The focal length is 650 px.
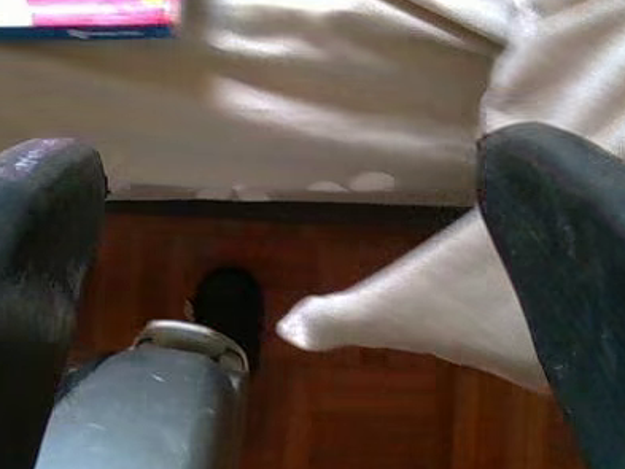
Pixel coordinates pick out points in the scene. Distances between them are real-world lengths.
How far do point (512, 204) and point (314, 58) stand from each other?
17.2 centimetres

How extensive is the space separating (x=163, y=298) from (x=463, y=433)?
0.370 metres

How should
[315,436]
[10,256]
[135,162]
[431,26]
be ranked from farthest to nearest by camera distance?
[315,436] → [135,162] → [431,26] → [10,256]

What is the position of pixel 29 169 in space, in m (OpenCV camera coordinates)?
(-0.035, -0.008, 0.076)

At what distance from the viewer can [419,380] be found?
728 millimetres

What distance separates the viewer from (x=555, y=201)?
3.17 inches

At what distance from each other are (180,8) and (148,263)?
0.497 meters

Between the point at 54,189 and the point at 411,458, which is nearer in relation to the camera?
the point at 54,189

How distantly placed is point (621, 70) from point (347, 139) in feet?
0.401

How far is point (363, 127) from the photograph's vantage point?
26.3 cm

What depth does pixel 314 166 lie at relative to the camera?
0.271m

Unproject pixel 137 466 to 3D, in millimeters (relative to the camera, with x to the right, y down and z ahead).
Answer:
(-48, 63, 173)

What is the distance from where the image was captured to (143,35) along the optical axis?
23.3 centimetres

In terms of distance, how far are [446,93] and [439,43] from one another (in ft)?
0.064

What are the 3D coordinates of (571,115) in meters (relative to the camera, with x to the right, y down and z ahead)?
(0.070, -0.032, 0.174)

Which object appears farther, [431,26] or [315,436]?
[315,436]

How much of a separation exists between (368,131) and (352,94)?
16mm

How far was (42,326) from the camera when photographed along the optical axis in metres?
0.075

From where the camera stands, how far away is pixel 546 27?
0.597 feet

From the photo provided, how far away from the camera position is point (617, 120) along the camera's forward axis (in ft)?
0.525

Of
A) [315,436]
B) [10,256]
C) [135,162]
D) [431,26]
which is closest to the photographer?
[10,256]

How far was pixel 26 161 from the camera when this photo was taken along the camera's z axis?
7.7cm

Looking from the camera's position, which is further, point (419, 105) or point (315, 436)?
point (315, 436)
